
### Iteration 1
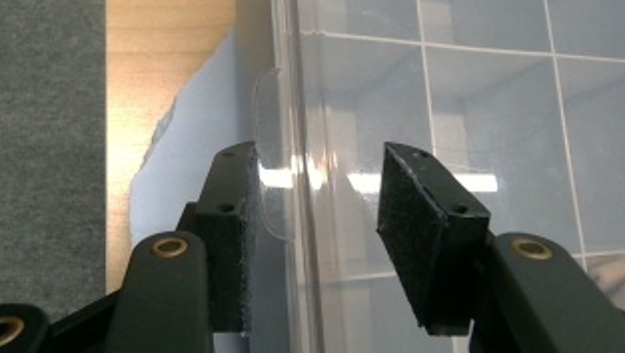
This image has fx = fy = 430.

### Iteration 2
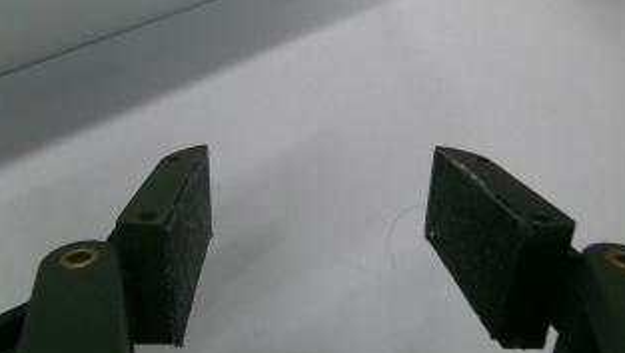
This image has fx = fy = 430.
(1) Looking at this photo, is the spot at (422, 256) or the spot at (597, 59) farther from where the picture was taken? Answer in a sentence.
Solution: Of the two, the spot at (422, 256) and the spot at (597, 59), the farther is the spot at (597, 59).
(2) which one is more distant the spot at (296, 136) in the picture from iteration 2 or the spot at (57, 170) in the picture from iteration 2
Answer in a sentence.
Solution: Checking the spot at (296, 136) in the picture from iteration 2 against the spot at (57, 170) in the picture from iteration 2, the farther from the camera turns out to be the spot at (296, 136) in the picture from iteration 2.
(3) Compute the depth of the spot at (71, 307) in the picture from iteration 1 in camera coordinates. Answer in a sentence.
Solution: The image puts the spot at (71, 307) in the picture from iteration 1 at a depth of 72.9 centimetres.
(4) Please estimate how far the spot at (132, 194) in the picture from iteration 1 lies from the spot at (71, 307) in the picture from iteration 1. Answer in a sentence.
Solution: In the real scene, the spot at (132, 194) in the picture from iteration 1 and the spot at (71, 307) in the picture from iteration 1 are separated by 69.7 centimetres, point to point.
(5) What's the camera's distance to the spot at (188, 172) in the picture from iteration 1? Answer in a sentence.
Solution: The range from the camera to the spot at (188, 172) in the picture from iteration 1 is 18.1 centimetres.
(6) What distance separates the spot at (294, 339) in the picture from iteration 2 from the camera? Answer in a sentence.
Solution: Relative to the camera, the spot at (294, 339) in the picture from iteration 2 sits at a depth of 12.8 centimetres.
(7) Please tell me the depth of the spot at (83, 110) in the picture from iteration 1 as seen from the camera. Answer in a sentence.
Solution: The spot at (83, 110) in the picture from iteration 1 appears at a camera distance of 78.1 centimetres.
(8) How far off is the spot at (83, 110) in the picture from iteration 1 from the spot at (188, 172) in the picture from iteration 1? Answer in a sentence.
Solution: The 3D distance between the spot at (188, 172) in the picture from iteration 1 and the spot at (83, 110) in the picture from iteration 1 comes to 72.2 centimetres.
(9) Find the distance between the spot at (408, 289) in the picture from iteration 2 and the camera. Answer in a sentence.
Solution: Measured from the camera, the spot at (408, 289) in the picture from iteration 2 is 14.5 centimetres away.
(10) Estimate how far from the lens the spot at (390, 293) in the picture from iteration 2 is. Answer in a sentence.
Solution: The distance from the camera to the spot at (390, 293) in the picture from iteration 2 is 14.2 centimetres.
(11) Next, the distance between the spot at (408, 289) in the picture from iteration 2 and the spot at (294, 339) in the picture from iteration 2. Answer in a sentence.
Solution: The distance separating the spot at (408, 289) in the picture from iteration 2 and the spot at (294, 339) in the picture from iteration 2 is roughly 4.2 centimetres.
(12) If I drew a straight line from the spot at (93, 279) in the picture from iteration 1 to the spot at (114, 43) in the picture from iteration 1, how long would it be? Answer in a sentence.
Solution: Between the spot at (93, 279) in the picture from iteration 1 and the spot at (114, 43) in the picture from iteration 1, the distance is 67.7 centimetres.
